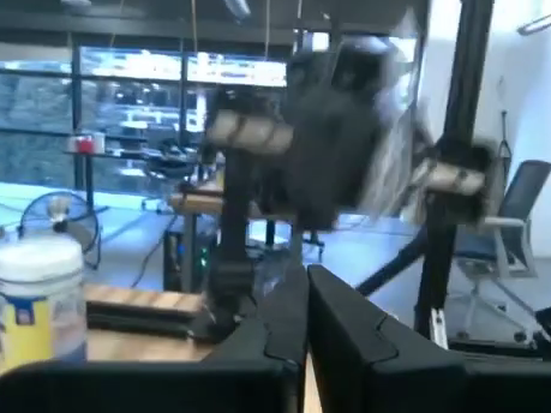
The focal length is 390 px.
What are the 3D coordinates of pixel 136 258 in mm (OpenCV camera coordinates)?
(-1194, 450, 3326)

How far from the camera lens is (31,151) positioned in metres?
4.69

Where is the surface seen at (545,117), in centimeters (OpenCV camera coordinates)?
(259.2, -85.7, 370.7)

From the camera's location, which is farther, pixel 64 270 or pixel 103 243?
pixel 103 243

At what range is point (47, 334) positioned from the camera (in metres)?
0.51

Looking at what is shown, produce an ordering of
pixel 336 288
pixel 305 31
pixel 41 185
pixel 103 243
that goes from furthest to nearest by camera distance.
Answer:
pixel 41 185, pixel 305 31, pixel 103 243, pixel 336 288

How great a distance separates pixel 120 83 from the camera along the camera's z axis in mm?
4464

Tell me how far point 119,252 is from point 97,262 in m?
0.26

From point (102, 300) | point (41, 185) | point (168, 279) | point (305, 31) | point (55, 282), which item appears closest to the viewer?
point (55, 282)

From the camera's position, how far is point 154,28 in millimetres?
4332

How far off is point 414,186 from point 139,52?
4770mm

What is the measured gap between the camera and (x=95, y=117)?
14.965 ft

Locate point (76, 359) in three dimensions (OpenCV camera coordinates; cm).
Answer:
(-28.7, 22.1, 55.2)

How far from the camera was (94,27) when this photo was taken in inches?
171.90

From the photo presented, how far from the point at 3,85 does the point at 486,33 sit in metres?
5.44

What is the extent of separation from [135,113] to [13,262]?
4379 millimetres

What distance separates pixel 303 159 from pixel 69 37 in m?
5.16

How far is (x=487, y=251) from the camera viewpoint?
2381 millimetres

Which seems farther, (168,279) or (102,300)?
(168,279)

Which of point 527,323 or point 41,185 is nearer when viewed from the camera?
point 527,323

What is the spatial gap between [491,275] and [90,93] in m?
4.43

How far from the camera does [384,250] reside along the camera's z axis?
389.9 centimetres

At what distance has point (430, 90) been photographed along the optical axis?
4.30m
